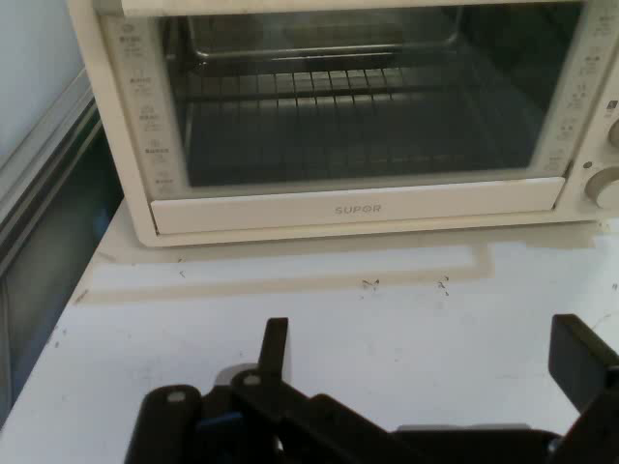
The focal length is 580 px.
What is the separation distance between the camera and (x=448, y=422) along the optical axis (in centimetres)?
40.1

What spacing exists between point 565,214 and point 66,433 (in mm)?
456

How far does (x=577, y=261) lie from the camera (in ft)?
1.717

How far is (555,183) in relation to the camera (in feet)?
1.737

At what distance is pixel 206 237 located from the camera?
53.8 cm

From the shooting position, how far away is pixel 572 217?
551mm

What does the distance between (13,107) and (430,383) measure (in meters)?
0.614

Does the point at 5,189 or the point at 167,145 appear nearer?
the point at 167,145

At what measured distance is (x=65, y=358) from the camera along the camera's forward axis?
45.1cm

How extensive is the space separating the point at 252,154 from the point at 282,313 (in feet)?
0.466

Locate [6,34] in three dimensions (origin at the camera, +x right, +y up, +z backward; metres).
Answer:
(-0.370, 0.241, -0.719)

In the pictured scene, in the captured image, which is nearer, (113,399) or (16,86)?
(113,399)

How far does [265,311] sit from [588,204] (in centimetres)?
31.3

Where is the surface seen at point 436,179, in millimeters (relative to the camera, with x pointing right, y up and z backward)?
(114, 47, -528)

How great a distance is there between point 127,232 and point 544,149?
1.281 ft

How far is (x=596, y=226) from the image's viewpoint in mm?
559

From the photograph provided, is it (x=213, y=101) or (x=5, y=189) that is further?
(x=5, y=189)

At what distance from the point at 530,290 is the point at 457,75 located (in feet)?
0.627

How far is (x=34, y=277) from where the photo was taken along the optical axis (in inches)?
27.47

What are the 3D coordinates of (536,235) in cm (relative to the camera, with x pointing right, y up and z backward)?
(21.2, -0.4, -55.2)

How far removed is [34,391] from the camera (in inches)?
16.86
